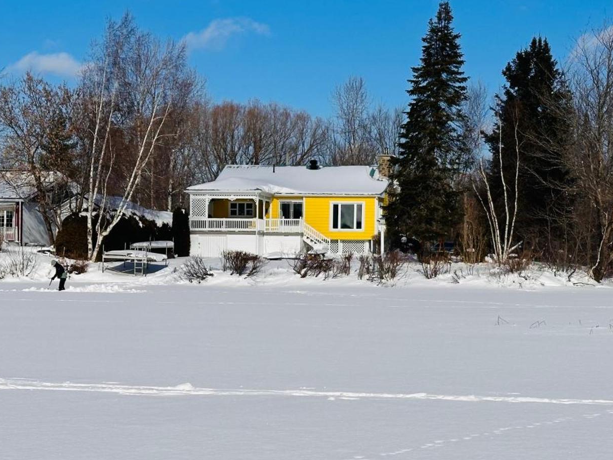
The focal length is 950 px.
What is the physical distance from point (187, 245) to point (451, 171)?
1576 centimetres

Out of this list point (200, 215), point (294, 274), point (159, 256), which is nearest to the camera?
point (294, 274)

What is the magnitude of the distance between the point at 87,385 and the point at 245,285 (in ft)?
67.4

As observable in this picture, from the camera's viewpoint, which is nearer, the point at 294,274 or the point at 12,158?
the point at 294,274

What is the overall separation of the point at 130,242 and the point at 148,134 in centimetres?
940

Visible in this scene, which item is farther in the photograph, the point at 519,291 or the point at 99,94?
the point at 99,94

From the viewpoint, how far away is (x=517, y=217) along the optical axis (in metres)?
50.5

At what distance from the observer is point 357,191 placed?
53488 mm

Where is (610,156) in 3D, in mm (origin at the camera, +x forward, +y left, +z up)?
(33513, -10829, 2618)

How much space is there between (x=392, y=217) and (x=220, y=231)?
9.65m

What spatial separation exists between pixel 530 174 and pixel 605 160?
1683 centimetres

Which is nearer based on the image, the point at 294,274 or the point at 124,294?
the point at 124,294

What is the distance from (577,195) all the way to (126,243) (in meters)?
25.0

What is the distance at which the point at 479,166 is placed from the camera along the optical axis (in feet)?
190

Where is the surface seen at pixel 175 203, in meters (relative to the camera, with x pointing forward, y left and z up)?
(79.77, 10.99, 2.21)

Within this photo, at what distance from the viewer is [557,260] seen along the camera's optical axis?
3390 centimetres

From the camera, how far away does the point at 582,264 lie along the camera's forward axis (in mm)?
34178

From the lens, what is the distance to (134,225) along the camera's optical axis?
52903 millimetres

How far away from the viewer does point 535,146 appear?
1885 inches

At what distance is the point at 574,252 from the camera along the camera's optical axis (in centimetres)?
3423

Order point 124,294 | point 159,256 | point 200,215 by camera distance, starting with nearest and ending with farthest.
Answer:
point 124,294
point 159,256
point 200,215

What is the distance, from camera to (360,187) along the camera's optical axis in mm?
54306

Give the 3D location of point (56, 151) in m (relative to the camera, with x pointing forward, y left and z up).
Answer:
(49.55, 12.91, 4.07)
